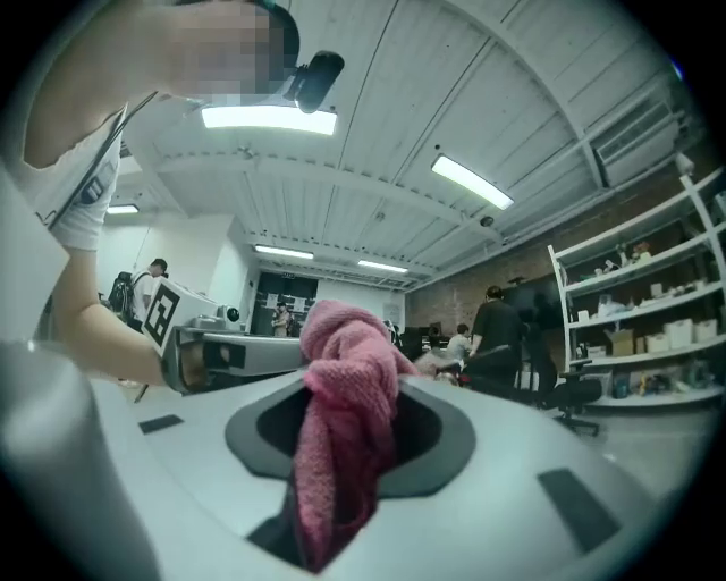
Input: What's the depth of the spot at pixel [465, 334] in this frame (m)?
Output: approximately 2.737 m
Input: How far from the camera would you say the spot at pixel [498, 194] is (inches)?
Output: approximately 64.2 in
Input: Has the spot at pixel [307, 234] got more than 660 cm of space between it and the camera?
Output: no
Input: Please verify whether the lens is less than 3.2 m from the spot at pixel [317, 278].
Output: no
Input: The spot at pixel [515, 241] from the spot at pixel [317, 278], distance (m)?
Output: approximately 5.172 m
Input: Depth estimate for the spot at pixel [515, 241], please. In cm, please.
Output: approximately 259.0 cm
